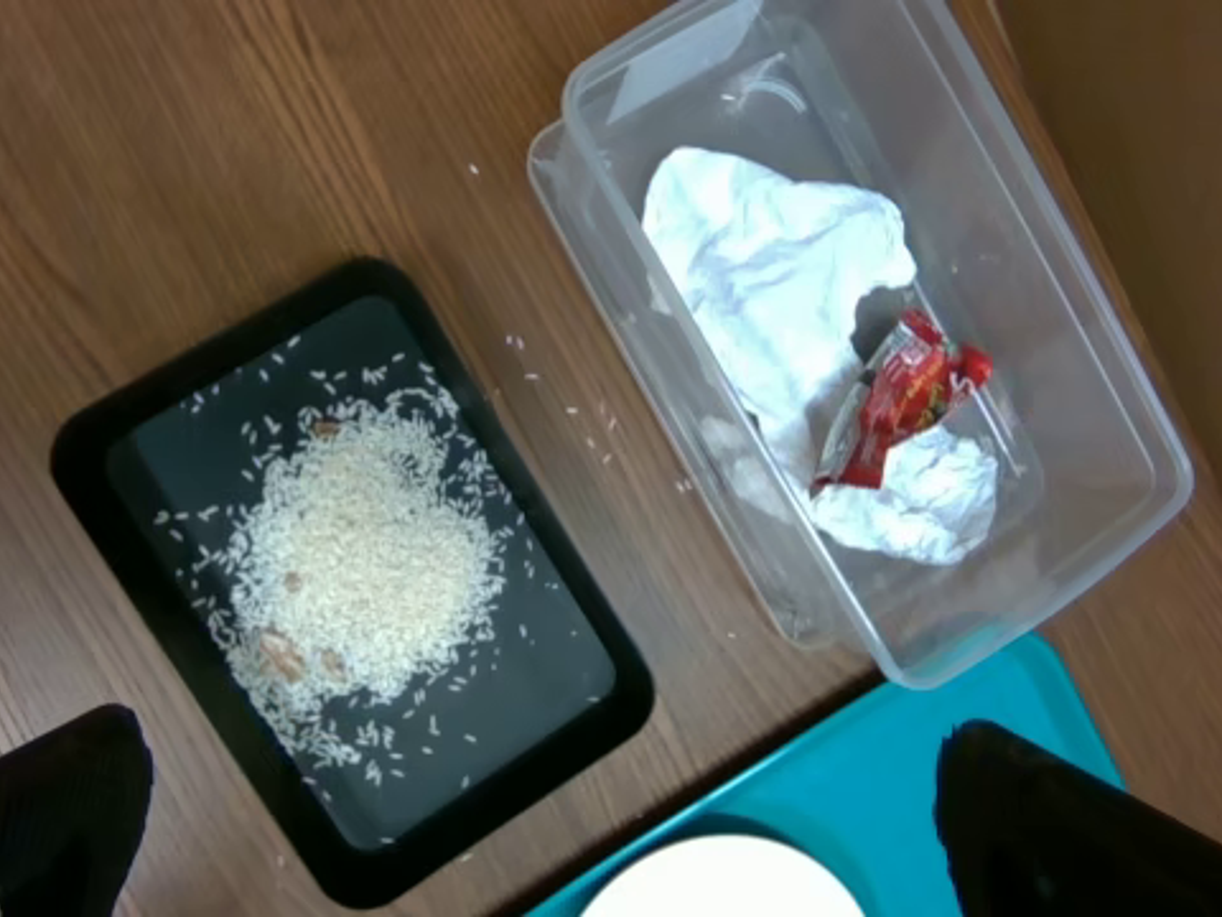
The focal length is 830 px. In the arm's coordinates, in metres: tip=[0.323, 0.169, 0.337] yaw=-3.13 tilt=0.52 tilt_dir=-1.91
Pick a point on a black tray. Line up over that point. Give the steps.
Black tray: pixel (151, 449)
Spot straight below the gripper: (419, 548)
Gap right in the picture: about -0.132 m
Gap up in the picture: about 0.049 m
Picture right, in the arm's axes = (cos(yaw), sin(yaw)) = (cos(-3.13), sin(-3.13)) = (-1.000, -0.012)
Picture up, in the arm's axes = (-sin(yaw), cos(yaw)) = (0.012, -1.000)
Move = gap right * picture right + gap up * picture up = -0.132 * (-1.000, -0.012) + 0.049 * (0.012, -1.000) = (0.133, -0.047) m
New position = tip + move = (0.323, 0.169) + (0.133, -0.047) = (0.456, 0.122) m
Distance to move = sqrt(0.133^2 + (-0.047)^2) = 0.141 m
Lined up already (within 0.02 m)? 0.141 >= 0.02, so no
